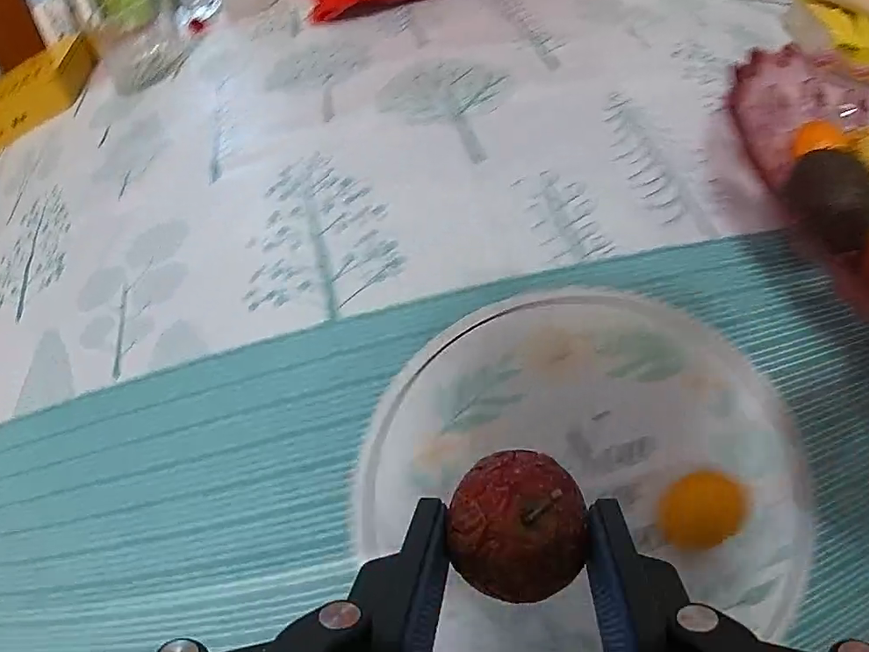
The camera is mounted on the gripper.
Looking at this photo, what's the depth of the yellow fruit near (704, 507) in cm? Just the number.
=> 19.2
What would you say the width of the dark red fruit near (519, 535) is in cm? Just the number.
=> 2.8
For this image, determine the depth of the pink bowl. (in cm) Just the number.
=> 28.4
